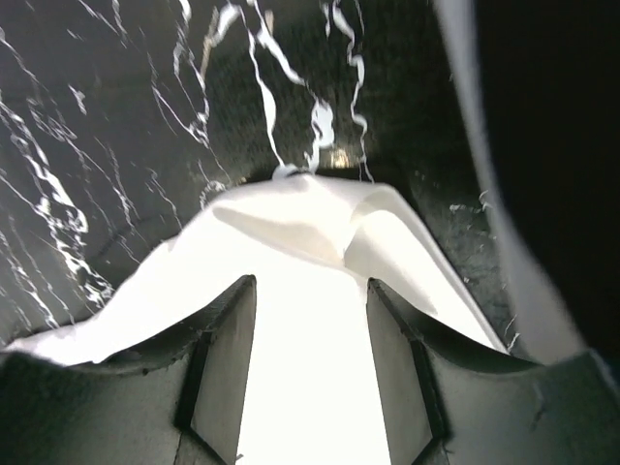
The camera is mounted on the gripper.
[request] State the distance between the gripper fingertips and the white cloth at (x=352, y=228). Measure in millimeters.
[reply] 45
